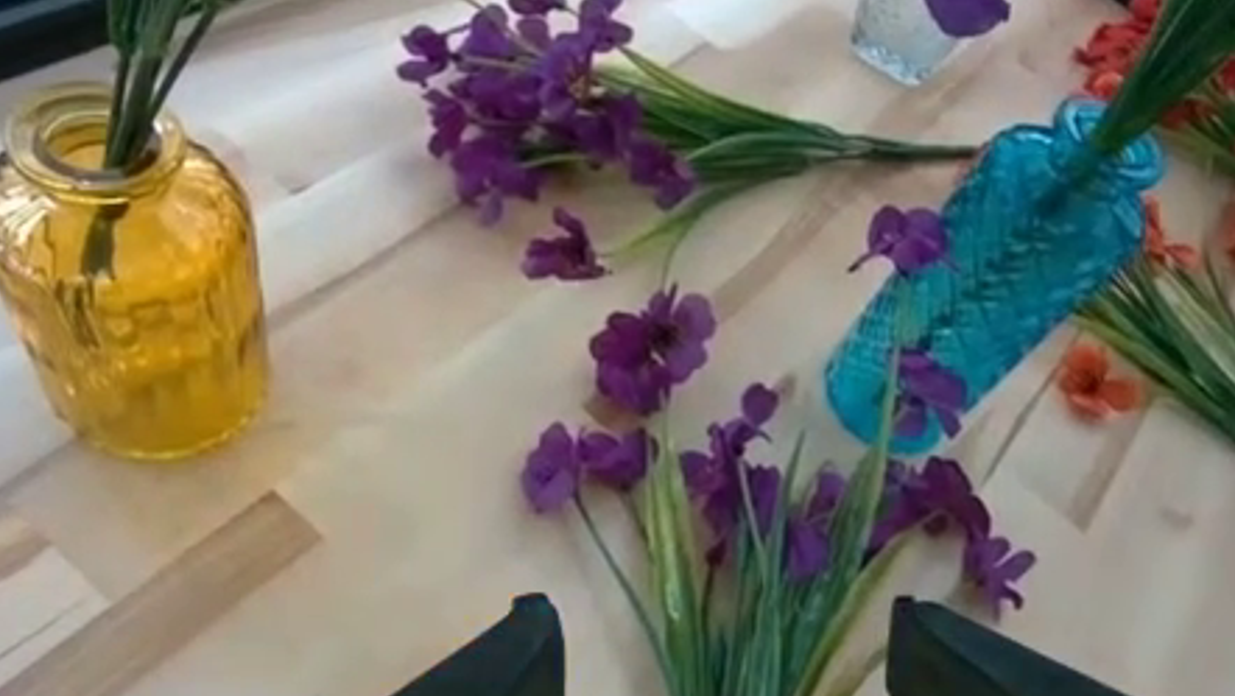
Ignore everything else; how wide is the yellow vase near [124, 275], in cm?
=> 6.1 cm
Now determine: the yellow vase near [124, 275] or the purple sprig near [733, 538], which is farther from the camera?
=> The purple sprig
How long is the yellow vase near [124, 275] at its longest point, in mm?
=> 101 mm
